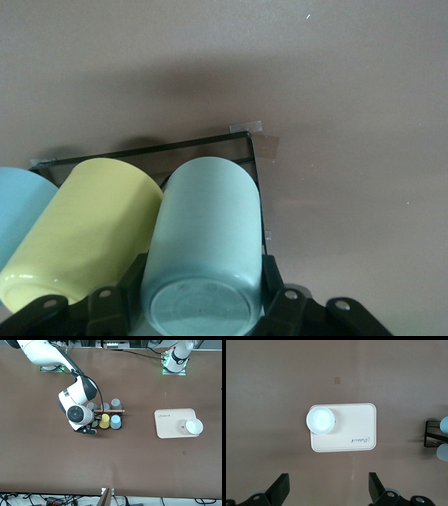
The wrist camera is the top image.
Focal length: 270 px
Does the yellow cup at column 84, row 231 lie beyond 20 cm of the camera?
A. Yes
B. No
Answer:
B.
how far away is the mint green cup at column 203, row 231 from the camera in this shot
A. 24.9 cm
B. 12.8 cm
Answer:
B.
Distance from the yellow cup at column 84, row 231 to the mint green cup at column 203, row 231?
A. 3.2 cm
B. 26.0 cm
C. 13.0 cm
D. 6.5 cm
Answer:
D.
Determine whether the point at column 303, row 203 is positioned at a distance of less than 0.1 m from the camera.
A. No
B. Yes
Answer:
A.
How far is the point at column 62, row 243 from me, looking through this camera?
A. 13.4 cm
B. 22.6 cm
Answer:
A.
